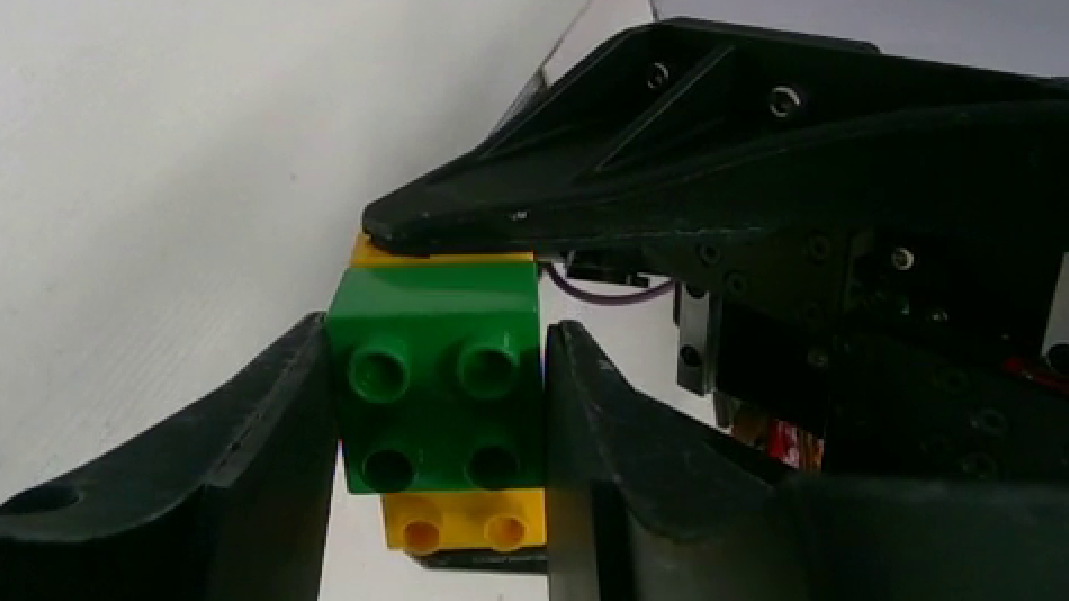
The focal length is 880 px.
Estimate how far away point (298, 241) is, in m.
0.47
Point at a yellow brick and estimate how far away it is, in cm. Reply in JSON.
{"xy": [502, 521], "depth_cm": 15.9}
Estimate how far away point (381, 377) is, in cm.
13.1
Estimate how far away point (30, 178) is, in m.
0.35
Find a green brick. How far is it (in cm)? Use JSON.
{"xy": [433, 345], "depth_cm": 13.0}
